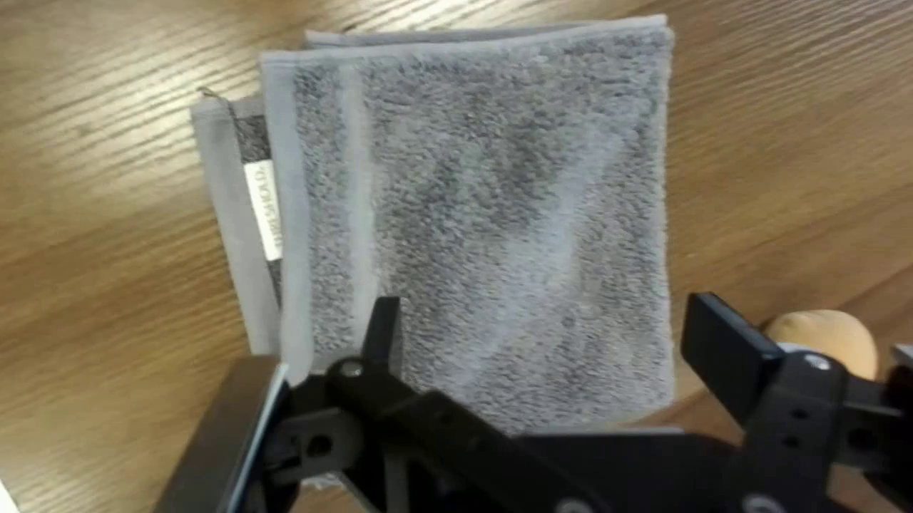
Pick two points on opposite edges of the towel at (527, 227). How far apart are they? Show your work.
Actual size: about 16.9 cm
Opposite edges: (283, 245), (664, 218)
Apparent size = sqrt((664 - 283)^2 + (245 - 218)^2) = 382 px
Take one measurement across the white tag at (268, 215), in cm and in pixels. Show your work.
Actual size: about 4.0 cm
Opposite edges: (257, 162), (277, 259)
Apparent size = sqrt((277 - 257)^2 + (259 - 162)^2) = 99 px
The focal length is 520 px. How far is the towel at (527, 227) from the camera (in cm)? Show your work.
Distance from the camera = focal length * actual size / apparent size = 520 * 16.9 / 382 = 23.0 cm
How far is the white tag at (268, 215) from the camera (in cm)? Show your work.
Distance from the camera = focal length * actual size / apparent size = 520 * 4.0 / 99 = 21.0 cm
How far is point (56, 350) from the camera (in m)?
0.201
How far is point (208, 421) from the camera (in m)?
0.096
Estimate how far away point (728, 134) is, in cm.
24.5
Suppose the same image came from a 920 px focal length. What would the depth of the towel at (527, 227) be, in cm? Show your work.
Distance from the camera = focal length * actual size / apparent size = 920 * 16.9 / 382 = 40.7 cm
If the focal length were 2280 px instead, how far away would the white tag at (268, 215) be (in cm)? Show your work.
Distance from the camera = focal length * actual size / apparent size = 2280 * 4.0 / 99 = 92.1 cm
